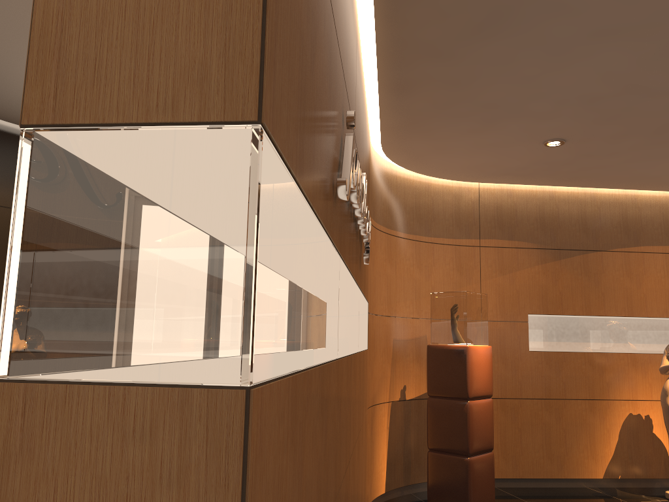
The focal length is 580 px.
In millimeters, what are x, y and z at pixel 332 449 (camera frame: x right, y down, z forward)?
(-6, 693, 2024)

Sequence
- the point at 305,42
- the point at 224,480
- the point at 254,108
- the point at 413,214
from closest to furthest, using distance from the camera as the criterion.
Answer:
the point at 224,480 < the point at 254,108 < the point at 305,42 < the point at 413,214

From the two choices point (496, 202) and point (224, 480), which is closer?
point (224, 480)

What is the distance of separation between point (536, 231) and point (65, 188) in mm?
6315

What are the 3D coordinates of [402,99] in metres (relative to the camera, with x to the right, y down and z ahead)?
(0.51, -1.13, 4.34)

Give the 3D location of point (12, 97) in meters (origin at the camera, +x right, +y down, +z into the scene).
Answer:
(-2.48, -1.18, 4.46)

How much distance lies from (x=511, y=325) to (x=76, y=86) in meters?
6.08

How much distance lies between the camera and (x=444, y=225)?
6464mm

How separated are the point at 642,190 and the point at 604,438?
2876 millimetres

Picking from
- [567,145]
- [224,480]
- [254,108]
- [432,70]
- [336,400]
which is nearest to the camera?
[224,480]

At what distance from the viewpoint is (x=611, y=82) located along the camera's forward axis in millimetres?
3975

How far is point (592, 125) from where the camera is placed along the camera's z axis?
4.76 m

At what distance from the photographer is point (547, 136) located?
5.03 metres

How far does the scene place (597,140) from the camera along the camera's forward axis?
512 centimetres

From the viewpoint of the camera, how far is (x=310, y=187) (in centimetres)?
143

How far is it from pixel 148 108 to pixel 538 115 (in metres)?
4.21

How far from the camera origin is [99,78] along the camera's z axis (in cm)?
94

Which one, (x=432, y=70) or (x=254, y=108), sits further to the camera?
(x=432, y=70)

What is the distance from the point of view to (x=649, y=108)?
4410 mm

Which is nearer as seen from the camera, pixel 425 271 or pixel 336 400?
pixel 336 400

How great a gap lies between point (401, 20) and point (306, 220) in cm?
229

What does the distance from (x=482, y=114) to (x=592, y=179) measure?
2.41m

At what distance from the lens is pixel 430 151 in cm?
552
